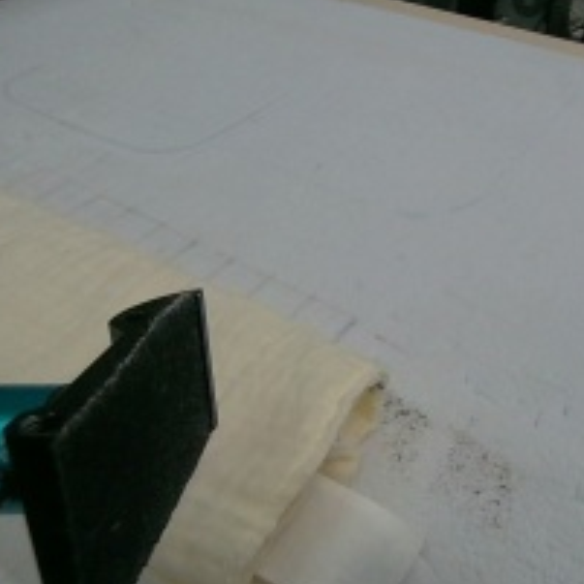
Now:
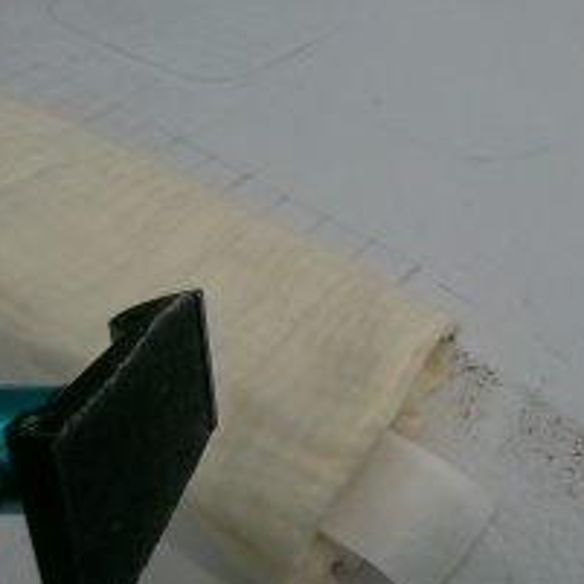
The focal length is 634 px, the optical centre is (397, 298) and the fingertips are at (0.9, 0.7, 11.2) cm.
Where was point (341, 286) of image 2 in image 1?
[276, 343]
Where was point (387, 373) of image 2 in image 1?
[315, 423]
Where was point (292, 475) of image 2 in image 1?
[225, 523]
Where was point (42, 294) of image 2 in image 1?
out of view
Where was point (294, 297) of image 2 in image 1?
[233, 356]
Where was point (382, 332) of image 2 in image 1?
[311, 385]
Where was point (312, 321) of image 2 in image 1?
[248, 377]
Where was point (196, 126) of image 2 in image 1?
[146, 196]
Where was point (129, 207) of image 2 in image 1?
[78, 280]
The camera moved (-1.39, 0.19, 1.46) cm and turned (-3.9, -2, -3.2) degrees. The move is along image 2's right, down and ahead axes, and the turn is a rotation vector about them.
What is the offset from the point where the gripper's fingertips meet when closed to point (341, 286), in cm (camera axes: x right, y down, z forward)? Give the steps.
Match in image 1: (276, 343)
Lens distortion: small
Corrected for the turn = (276, 343) rotated by (3.9, 2, 3.2) degrees = (298, 293)
Parallax in x = 298 − 341 = -43 px
Pixels from centre = 298 − 397 = -99 px
Depth = (focal length × move right − pixels from centre × move ahead) / parallax = (634 × (-1.39) − (-99) × 1.46) / (-43) = (-881.26 − (-144.54)) / (-43) = -736.72 / (-43) = 17.1 cm
Right of the camera = (x − centre x) × depth / focal length = (341 − 397) × 17.1 / 634 = -1.5 cm
Down from the camera = (y − centre y) × depth / focal length = (286 − 298) × 17.1 / 634 = -0.3 cm
Offset = (right, down, depth) − fingertips = (-1.5, -0.3, 17.1) − (0.9, 0.7, 11.2) = (-2.4, -1.0, 5.9) cm
Between the fingers? no
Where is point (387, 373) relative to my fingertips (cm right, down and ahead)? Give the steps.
Match in image 1: (315, 423)
Lens distortion: small
Corrected for the turn = (315, 423) rotated by (3.9, 2, 3.2) degrees = (333, 374)
Parallax in x = 333 − 387 = -54 px
Pixels from centre = 333 − 397 = -64 px
Depth = (focal length × move right − pixels from centre × move ahead) / parallax = (634 × (-1.39) − (-64) × 1.46) / (-54) = (-881.26 − (-93.44)) / (-54) = -787.82 / (-54) = 14.6 cm
Right of the camera = (x − centre x) × depth / focal length = (387 − 397) × 14.6 / 634 = -0.2 cm
Down from the camera = (y − centre y) × depth / focal length = (373 − 298) × 14.6 / 634 = 1.7 cm
Offset = (right, down, depth) − fingertips = (-0.2, 1.7, 14.6) − (0.9, 0.7, 11.2) = (-1.1, 1.0, 3.4) cm
Between the fingers? no
